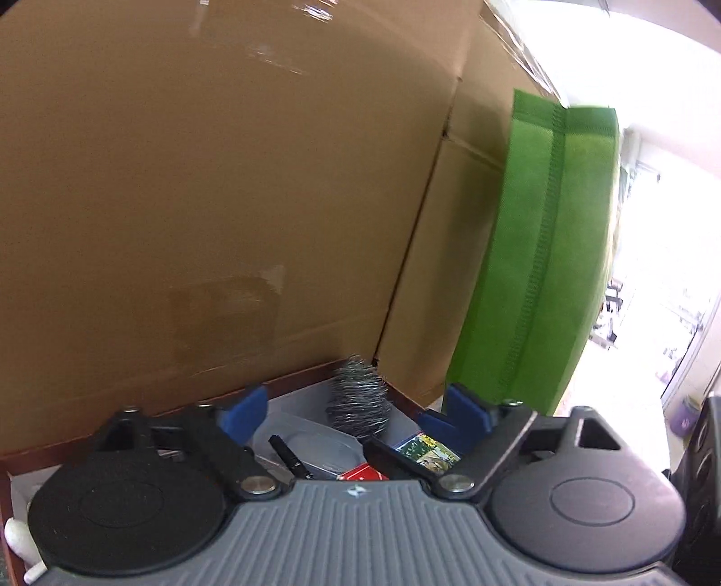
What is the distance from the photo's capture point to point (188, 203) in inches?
5.30

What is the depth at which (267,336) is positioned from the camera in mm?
215

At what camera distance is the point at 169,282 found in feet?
0.48

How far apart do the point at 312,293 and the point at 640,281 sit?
116.56 inches

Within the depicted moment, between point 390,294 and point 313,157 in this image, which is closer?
point 313,157

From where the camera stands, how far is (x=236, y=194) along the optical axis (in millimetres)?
150

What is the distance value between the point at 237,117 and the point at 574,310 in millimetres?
275

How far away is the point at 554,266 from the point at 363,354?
19.3cm

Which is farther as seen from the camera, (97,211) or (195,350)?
(195,350)

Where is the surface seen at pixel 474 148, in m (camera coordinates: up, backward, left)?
(0.147, -0.275, -0.111)

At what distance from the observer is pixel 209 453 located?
0.07m

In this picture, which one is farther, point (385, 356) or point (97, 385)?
point (385, 356)

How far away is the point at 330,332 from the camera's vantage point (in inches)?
10.43

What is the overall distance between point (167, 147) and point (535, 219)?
26.6 cm

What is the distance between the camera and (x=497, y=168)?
1.034 ft

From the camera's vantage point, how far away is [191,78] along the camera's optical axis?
0.337ft

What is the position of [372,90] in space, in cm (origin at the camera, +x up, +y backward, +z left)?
(12.9, -17.1, -1.0)

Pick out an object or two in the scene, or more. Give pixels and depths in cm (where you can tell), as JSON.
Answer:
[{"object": "clear container", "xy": [315, 446]}, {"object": "black pen", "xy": [290, 459], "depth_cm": 19.2}]
